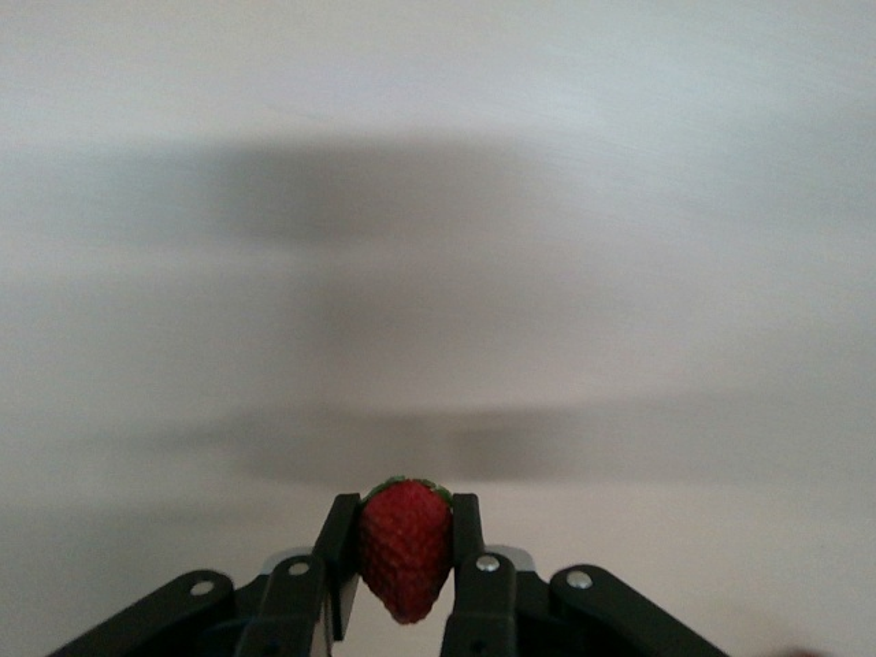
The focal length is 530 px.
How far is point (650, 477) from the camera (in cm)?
19.8
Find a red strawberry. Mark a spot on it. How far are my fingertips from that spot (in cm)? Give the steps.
Where the fingertips would meet: pixel (406, 523), depth ≈ 16.4 cm
Red strawberry: pixel (405, 519), depth ≈ 13.6 cm
Forward = object depth - fingertip depth = 13.6 - 16.4 = -2.8 cm
Right of the fingertips ≈ 0.2 cm
Down from the fingertips ≈ -1.1 cm
Distance = sqrt(forward^2 + right^2 + down^2) = sqrt((-2.8)^2 + 0.2^2 + (-1.1)^2) = 3.0 cm
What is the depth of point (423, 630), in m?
0.227
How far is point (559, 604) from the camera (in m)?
0.106
